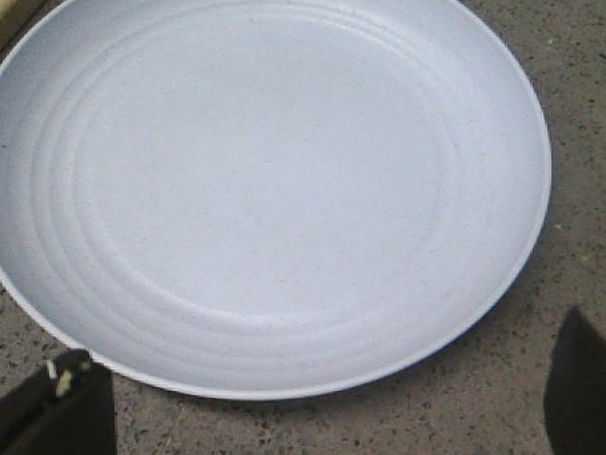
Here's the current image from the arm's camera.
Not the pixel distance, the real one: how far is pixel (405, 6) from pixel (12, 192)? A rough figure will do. Estimated: 194mm.
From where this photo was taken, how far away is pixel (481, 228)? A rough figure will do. 257mm, roughly.
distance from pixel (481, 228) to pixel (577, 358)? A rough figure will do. 157mm or so.
